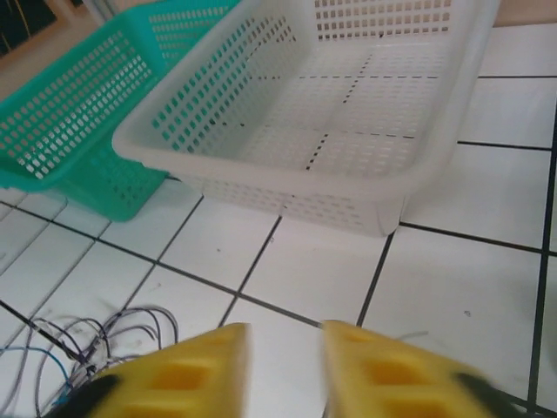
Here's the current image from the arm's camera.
> 8 in — is the surface at (223, 154) closer than that to the camera? True or false?
False.
> Could you estimate how far the surface at (521, 292) is from the camera? Measure in inches. Tell me briefly.
I'd estimate 8.6 in.
> camera to the surface at (328, 130) distance pls
Measure in inches. Tell me briefly.
It's about 14.5 in away.
> Identify whichever of the surface at (495, 360) and the surface at (229, 74) lies farther from the camera. Tell me briefly.
The surface at (229, 74), by depth.
